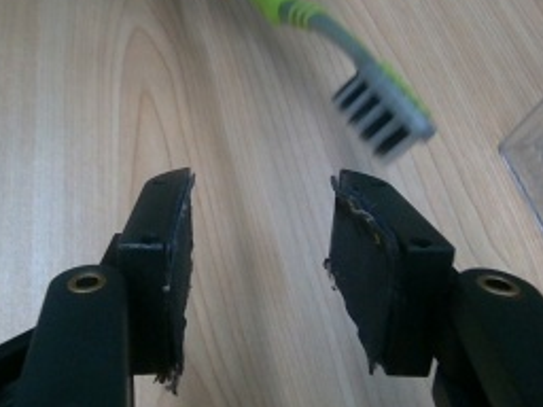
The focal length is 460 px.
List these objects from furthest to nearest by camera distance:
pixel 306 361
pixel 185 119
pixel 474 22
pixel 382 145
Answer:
pixel 474 22, pixel 185 119, pixel 306 361, pixel 382 145

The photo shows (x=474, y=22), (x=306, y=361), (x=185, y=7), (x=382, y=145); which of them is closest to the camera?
(x=382, y=145)

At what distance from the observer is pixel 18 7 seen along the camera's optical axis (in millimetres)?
207

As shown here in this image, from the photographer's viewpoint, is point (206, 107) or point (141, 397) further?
point (206, 107)

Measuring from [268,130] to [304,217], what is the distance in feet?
0.139

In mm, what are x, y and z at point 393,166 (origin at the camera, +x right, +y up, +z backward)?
(51, 16, -202)

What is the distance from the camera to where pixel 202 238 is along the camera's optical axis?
0.170 meters

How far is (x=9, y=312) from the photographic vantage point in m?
0.146

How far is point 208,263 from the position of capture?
16.7cm

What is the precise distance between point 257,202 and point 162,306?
0.111m

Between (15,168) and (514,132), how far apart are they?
205mm

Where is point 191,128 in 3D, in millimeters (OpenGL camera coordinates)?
(-34, 32, -192)

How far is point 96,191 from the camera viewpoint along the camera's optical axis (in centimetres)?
17.1

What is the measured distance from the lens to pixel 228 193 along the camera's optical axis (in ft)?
0.594

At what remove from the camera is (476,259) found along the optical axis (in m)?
0.188

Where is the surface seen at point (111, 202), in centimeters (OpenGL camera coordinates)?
(-6.1, 0.0, -17.0)

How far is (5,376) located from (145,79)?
16.0cm

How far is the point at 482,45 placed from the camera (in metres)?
0.247

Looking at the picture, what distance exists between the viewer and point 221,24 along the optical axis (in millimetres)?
223

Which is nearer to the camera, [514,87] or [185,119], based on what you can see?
[185,119]

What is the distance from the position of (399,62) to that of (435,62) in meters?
0.019

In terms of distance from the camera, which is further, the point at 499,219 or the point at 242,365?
the point at 499,219

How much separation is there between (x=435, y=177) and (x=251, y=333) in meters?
0.104
